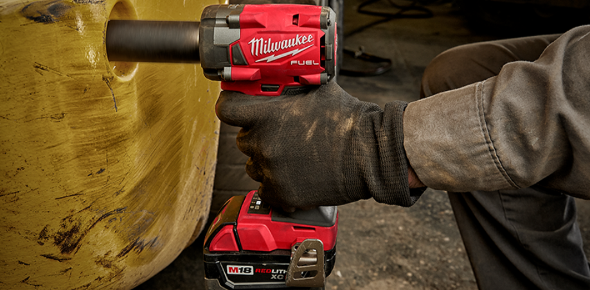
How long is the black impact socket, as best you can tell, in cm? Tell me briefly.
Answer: Around 7.4 centimetres long.
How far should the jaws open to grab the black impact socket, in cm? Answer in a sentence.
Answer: That'd be about 3.2 centimetres.
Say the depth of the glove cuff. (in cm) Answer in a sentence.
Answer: That's 44.1 centimetres.
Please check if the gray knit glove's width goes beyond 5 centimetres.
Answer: Yes.
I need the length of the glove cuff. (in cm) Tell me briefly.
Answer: Around 7.8 centimetres long.
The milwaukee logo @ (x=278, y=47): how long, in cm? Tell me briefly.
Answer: 4.9 centimetres, roughly.
